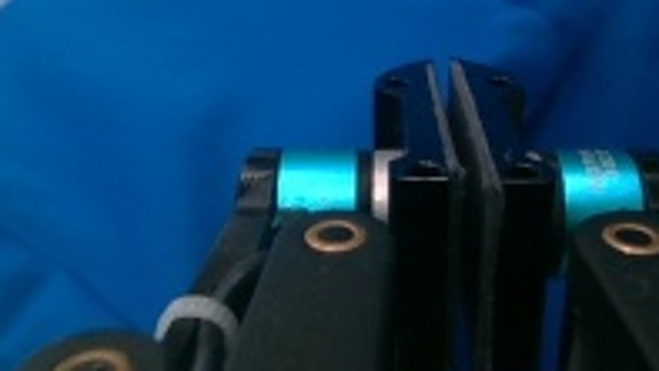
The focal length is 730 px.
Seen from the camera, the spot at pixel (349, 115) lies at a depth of 0.15 meters.
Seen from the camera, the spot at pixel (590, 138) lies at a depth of 0.12 meters.
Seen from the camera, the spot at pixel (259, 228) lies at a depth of 0.09 meters.
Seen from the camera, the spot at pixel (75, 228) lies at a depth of 0.15 meters.
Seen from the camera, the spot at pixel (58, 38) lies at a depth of 0.18 meters.
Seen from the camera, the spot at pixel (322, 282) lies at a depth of 0.07 meters.
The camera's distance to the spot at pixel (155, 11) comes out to 0.18 meters.
